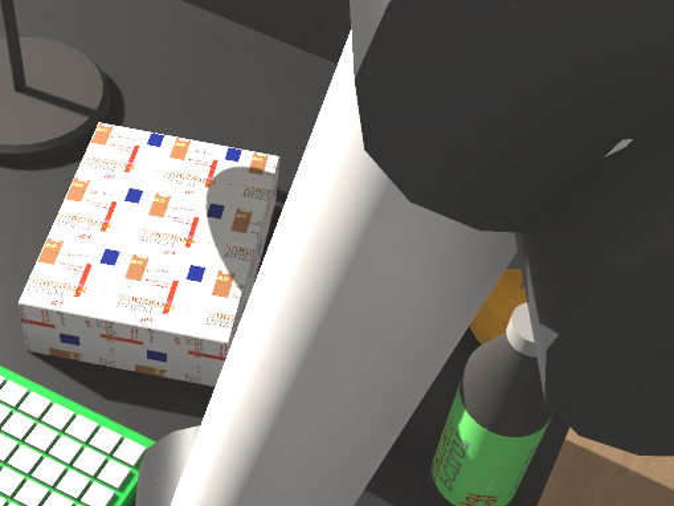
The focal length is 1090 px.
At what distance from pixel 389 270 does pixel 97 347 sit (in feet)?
1.59

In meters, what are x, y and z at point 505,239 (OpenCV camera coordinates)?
(0.052, -0.004, 0.335)

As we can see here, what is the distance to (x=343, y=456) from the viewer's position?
0.42 metres

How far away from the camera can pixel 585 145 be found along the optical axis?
275mm

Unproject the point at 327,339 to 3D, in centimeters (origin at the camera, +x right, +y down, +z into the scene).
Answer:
(-0.3, 2.9, 37.1)

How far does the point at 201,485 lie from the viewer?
480mm

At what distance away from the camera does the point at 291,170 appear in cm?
95.4

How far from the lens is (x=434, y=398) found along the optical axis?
814 mm

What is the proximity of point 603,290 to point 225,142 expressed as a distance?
28.88 inches

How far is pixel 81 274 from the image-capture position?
78.0 cm

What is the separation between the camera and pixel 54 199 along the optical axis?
901 millimetres

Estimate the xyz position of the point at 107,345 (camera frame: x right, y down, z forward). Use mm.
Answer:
(-163, 66, 779)

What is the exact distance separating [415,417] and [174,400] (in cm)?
17.6

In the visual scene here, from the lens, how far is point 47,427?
746 millimetres

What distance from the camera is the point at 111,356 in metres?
0.79
